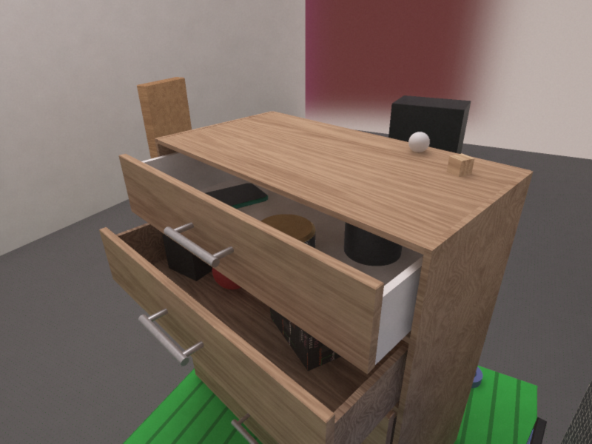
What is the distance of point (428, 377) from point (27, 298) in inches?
101.48

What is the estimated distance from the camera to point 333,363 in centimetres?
52.2

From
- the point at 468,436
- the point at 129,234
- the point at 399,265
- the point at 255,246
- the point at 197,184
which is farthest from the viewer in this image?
the point at 468,436

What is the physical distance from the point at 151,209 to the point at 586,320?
2.401 m

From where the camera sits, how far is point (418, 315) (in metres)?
0.394

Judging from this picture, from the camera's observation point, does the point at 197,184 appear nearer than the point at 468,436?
Yes

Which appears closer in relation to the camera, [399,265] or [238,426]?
[399,265]

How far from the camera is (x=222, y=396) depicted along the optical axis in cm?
84.4

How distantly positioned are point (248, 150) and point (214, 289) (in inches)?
9.25

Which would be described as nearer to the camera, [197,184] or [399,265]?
[399,265]

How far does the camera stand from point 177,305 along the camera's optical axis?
506mm

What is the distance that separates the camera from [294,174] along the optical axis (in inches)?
20.60

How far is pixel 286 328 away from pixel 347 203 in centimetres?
20.7

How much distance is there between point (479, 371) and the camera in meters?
0.907

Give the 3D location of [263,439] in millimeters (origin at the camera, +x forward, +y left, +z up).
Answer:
(762, 61, -414)

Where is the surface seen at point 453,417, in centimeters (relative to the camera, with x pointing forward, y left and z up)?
(69.2, -27.3, -33.9)

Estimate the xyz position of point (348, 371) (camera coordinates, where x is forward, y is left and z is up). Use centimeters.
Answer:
(51.0, -6.7, -19.1)

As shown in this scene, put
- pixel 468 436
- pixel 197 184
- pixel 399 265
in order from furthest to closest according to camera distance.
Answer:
pixel 468 436
pixel 197 184
pixel 399 265

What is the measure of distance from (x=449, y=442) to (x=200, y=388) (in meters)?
0.526

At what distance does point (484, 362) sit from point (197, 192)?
1864mm

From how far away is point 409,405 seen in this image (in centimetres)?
46.8

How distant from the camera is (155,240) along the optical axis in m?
0.717

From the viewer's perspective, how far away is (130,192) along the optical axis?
0.648 meters
